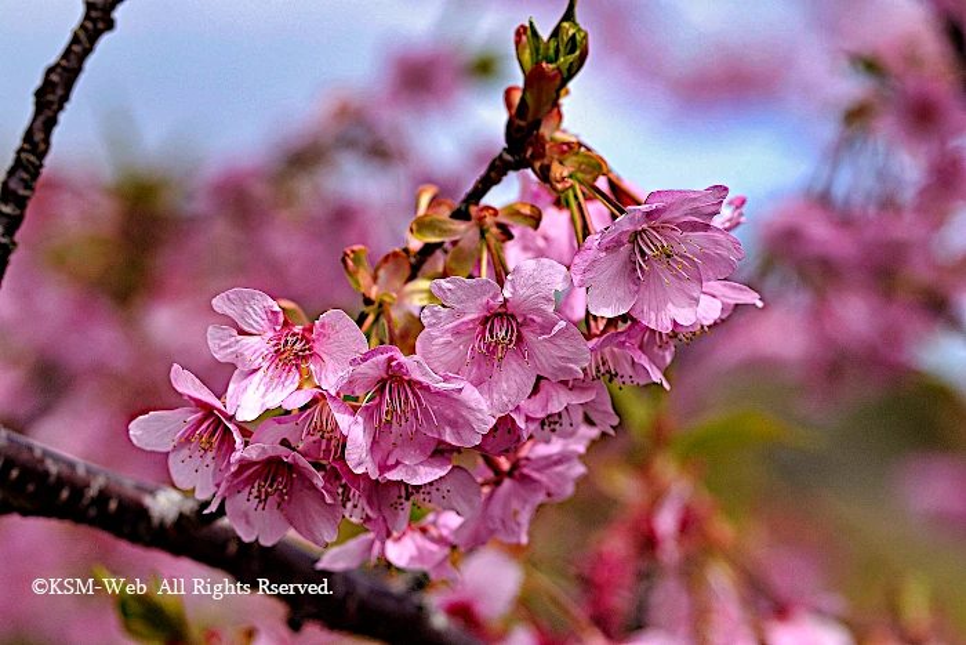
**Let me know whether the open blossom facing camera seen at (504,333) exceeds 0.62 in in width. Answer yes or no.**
yes

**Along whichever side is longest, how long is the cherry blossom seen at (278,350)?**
1.2 in.

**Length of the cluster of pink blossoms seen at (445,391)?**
It's 4.5 in long.

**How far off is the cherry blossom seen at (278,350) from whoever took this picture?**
I'd say 9.7 in.

